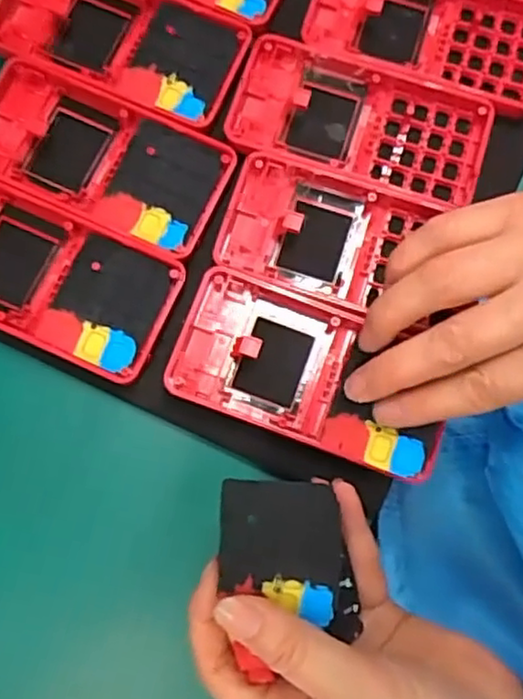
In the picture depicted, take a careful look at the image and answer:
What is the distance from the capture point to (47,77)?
33.3 cm

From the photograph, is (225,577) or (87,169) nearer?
(225,577)

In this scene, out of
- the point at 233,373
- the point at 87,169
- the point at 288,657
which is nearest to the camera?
the point at 288,657

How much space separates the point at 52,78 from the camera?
33.2cm

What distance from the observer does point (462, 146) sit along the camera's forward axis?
0.34 m

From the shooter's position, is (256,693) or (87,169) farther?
(87,169)

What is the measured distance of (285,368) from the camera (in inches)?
12.20

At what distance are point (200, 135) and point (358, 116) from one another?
8.3cm

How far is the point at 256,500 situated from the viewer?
0.846 feet

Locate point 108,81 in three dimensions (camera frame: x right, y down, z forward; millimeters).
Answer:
(-77, -134, 340)

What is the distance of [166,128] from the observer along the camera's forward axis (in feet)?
1.07

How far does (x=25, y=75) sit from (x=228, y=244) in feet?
0.44

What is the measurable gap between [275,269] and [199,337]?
48 mm

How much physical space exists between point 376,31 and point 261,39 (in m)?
0.07

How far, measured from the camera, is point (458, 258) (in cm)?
25.0

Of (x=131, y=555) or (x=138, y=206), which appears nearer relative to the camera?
(x=138, y=206)

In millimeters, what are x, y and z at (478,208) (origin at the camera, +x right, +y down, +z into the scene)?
(84, -55, 261)

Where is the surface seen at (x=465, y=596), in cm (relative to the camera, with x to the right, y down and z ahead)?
(10.9, 13.1, 36.1)

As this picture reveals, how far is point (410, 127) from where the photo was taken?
0.34 metres

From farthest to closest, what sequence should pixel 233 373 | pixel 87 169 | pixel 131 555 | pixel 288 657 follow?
pixel 131 555
pixel 87 169
pixel 233 373
pixel 288 657

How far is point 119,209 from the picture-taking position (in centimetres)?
32.0

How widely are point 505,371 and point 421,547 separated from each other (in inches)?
6.66

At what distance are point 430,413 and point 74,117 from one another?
226 mm
